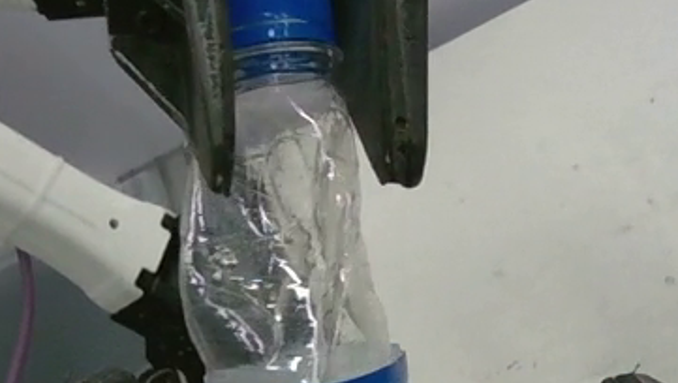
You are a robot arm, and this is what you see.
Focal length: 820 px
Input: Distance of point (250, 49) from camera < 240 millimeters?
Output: yes
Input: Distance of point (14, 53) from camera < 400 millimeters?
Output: no
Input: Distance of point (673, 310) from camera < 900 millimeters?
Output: yes
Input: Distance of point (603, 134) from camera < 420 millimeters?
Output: no
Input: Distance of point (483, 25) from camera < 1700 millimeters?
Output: yes
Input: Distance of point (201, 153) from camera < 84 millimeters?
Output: no
